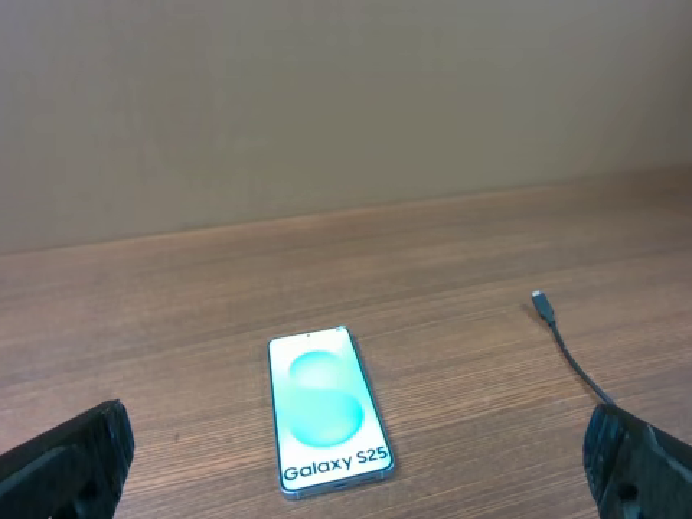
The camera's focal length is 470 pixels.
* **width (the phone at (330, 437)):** 6.9cm
